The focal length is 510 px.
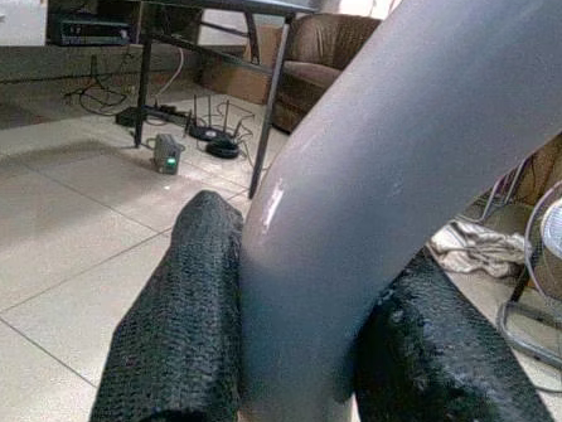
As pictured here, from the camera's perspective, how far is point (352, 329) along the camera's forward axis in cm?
7.2

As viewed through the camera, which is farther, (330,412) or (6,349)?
(6,349)

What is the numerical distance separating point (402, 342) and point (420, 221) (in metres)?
0.016

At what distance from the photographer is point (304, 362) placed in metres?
0.074

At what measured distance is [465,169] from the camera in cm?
6.5

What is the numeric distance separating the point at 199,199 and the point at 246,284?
0.027 m

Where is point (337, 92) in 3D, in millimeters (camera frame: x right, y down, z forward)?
(8, -17, 71)

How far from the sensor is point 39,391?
31.61 inches

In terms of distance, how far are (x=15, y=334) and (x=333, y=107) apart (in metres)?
0.981

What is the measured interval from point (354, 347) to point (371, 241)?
1.6 centimetres

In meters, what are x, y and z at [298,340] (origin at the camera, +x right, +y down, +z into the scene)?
(0.002, 0.018, 0.073)

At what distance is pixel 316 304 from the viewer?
7.0 centimetres

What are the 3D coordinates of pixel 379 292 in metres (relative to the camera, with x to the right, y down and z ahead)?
(0.013, 0.011, 0.072)

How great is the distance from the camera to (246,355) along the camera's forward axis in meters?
0.077

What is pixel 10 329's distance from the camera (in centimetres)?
89.9

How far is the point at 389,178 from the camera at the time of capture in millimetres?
64

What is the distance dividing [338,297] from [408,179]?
0.73 inches

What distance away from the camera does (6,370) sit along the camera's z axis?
0.820 m
